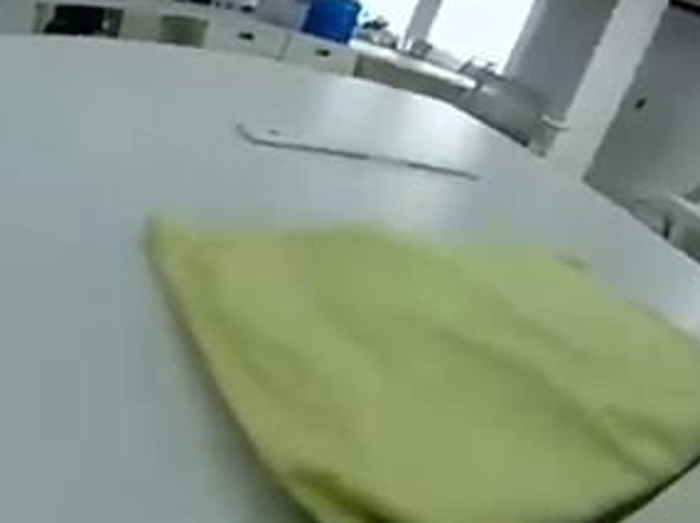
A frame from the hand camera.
Q1. Judging by depth only, is point x=625, y=197 nearer to the viewer than the yellow garment at x=443, y=401? (Y/N)
A1. N

Q2. I'm trying to tell which is farther from the camera, point x=502, y=30 or point x=612, y=8.
A2. point x=502, y=30

Q3. Find out if point x=168, y=497 is farther than 0.06 meters from the camera
(Y/N)
A3. Y

Q4. Compare point x=625, y=182 with point x=627, y=50: which one is closer to the camera?
A4. point x=627, y=50

Q5. How far is point x=630, y=182 from where the picture was taken in m?
A5. approx. 4.74 meters

